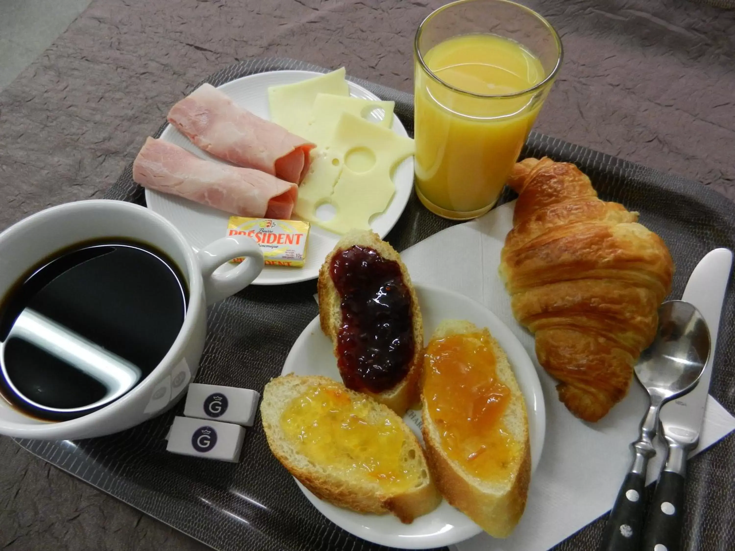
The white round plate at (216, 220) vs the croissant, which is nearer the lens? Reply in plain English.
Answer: Of the white round plate at (216, 220) and the croissant, the shallower in depth is the croissant.
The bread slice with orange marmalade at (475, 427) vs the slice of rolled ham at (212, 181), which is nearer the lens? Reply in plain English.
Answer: Of the bread slice with orange marmalade at (475, 427) and the slice of rolled ham at (212, 181), the shallower in depth is the bread slice with orange marmalade.
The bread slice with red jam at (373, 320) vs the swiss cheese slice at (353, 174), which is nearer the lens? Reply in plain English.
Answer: Of the bread slice with red jam at (373, 320) and the swiss cheese slice at (353, 174), the shallower in depth is the bread slice with red jam.
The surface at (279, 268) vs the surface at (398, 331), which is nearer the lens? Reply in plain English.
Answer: Of the surface at (279, 268) and the surface at (398, 331), the shallower in depth is the surface at (398, 331).
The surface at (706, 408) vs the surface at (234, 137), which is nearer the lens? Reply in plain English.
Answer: Of the surface at (706, 408) and the surface at (234, 137), the shallower in depth is the surface at (706, 408).
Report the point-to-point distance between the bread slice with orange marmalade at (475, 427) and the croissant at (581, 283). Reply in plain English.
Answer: The 3D distance between the bread slice with orange marmalade at (475, 427) and the croissant at (581, 283) comes to 9.5 cm.
